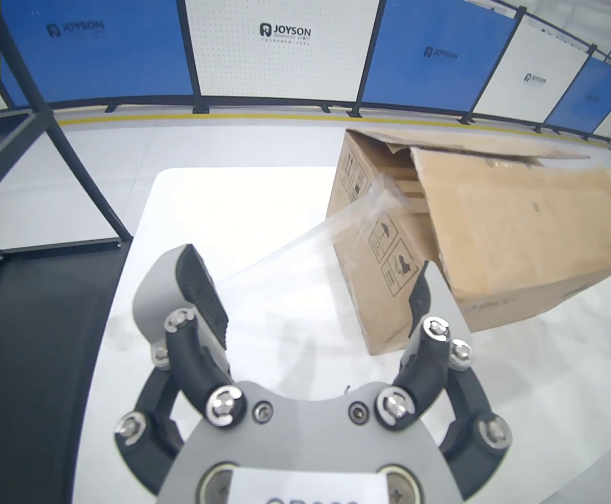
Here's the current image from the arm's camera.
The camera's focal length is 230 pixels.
- depth to pixel (70, 103): 173 centimeters
- sensor-to-pixel (456, 105) distance: 253 centimeters
- pixel (183, 101) distance from lens: 194 centimeters
- estimated depth of pixel (235, 259): 34 centimeters
- depth of pixel (402, 106): 243 centimeters
- nearest to cam (pixel (332, 389)|pixel (196, 381)): pixel (196, 381)
- straight-line distance pixel (332, 389) to pixel (183, 101): 254 centimeters
